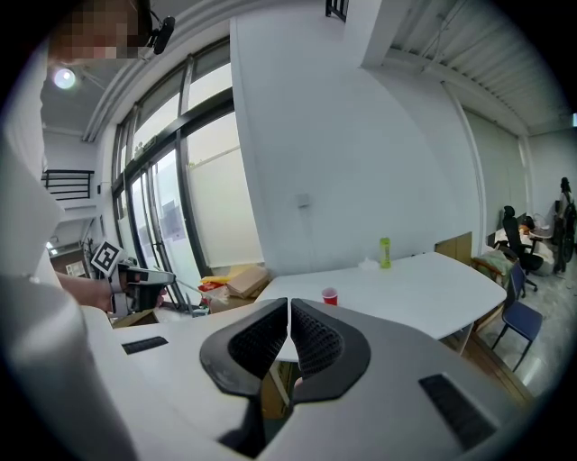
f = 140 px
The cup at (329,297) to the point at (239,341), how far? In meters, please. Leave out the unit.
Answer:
0.519
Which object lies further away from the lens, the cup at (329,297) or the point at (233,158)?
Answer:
point at (233,158)
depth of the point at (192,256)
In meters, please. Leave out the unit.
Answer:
1.423
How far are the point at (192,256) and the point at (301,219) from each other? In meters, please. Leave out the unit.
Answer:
1.403
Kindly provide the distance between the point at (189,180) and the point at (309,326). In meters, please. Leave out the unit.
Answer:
1.826
